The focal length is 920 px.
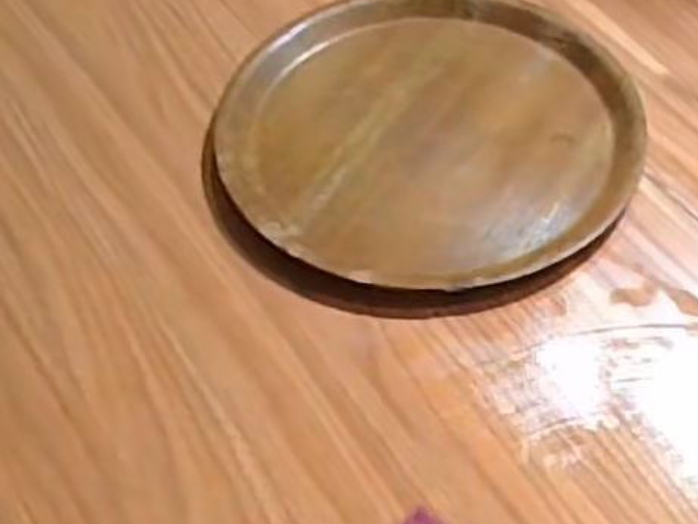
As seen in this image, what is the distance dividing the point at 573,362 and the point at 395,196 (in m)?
0.174

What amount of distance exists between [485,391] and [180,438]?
17.5cm

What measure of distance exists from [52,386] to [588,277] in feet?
1.086

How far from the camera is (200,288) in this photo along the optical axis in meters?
0.609

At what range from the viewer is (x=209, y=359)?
573mm

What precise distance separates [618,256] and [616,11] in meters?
0.259

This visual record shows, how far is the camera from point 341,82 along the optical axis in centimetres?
71.2

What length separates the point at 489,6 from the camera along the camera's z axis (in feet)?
2.408

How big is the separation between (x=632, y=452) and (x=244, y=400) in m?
0.226

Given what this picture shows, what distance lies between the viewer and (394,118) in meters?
0.689

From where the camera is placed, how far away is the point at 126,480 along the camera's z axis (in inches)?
20.76

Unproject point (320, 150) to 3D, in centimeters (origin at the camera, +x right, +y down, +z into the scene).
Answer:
(-1.8, -7.8, 66.8)

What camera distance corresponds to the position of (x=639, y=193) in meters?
0.616

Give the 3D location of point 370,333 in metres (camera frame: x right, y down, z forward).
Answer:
(0.014, 0.044, 0.569)

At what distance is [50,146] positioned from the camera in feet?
2.293

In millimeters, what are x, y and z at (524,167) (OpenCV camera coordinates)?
(124, -67, 644)

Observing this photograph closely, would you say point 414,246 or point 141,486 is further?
point 414,246

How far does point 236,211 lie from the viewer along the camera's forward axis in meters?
0.620

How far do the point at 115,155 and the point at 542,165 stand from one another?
11.80 inches
